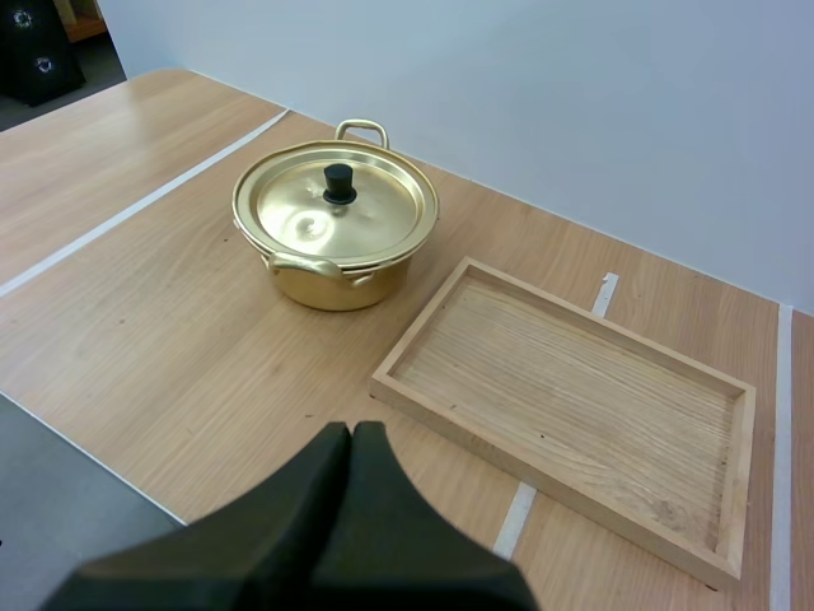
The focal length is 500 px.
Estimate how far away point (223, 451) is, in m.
0.336
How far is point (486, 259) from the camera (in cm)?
48.9
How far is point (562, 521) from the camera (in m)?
0.326
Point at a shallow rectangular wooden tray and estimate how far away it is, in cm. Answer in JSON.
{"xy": [413, 334], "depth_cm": 38.8}
